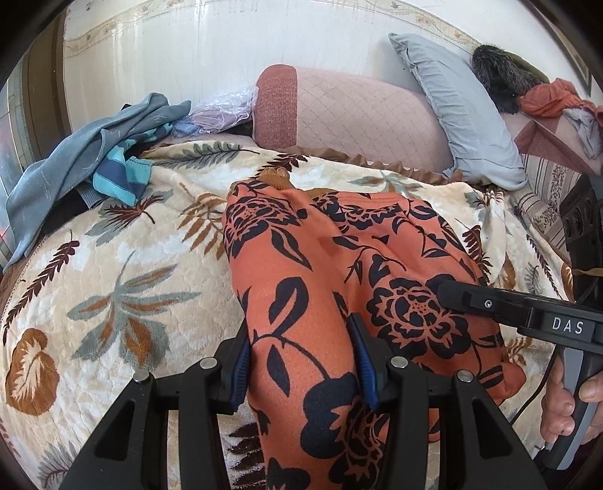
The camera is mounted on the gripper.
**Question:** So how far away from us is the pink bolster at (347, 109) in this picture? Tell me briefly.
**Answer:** 474 millimetres, roughly.

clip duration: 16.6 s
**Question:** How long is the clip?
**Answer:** 16.6 s

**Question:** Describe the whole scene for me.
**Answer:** A black gripper is holding up an orange garment with a dark floral print over a bed. The bed has a cream cover with a leaf pattern, with pillows at the back and loose clothes piled on both sides. A hand is gripping a black handle at the right edge.

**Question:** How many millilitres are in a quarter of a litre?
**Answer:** A quarter of a litre is 250 millilitres.

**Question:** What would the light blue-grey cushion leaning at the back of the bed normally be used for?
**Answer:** Resting your head

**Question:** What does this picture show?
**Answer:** A hand-held gripper holding a printed orange garment above a bed with a leaf-patterned cover.

